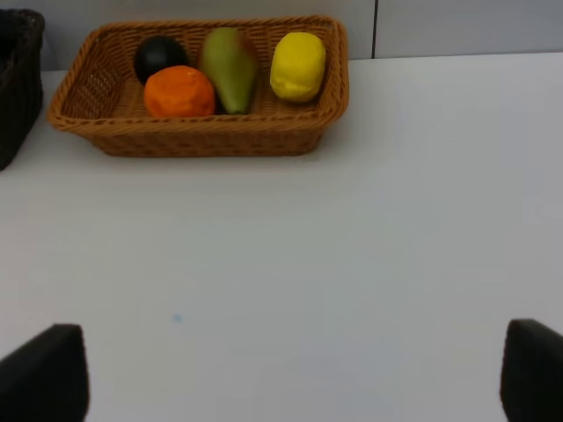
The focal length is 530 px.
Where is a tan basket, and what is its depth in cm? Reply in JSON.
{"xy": [193, 137], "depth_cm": 51.9}
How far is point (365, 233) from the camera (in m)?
0.48
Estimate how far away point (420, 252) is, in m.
0.46
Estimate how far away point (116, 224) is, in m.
0.51
